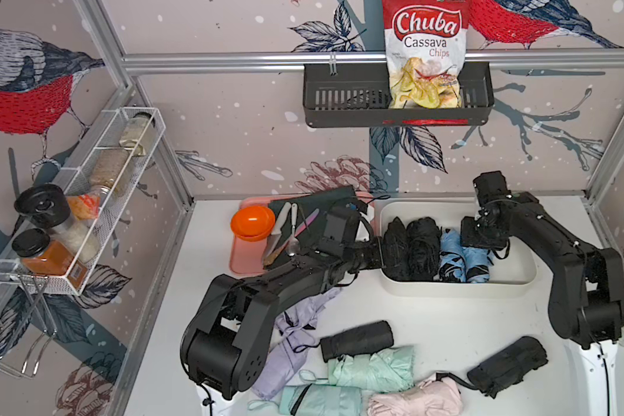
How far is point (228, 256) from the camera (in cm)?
109.4
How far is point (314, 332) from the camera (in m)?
0.95
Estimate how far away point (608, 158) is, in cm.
116.0
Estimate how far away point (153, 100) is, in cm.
104.3
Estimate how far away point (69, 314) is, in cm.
82.0
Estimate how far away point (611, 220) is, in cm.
121.6
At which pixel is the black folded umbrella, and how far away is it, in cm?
(395, 246), 87.5 cm
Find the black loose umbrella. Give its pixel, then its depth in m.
(426, 248), 1.001 m
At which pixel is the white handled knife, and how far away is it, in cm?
(277, 229), 114.0 cm
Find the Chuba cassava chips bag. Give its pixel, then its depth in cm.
(424, 37), 83.2 cm
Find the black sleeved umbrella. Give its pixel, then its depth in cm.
(505, 369), 86.1 cm
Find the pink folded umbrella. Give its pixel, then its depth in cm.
(437, 398), 81.2 cm
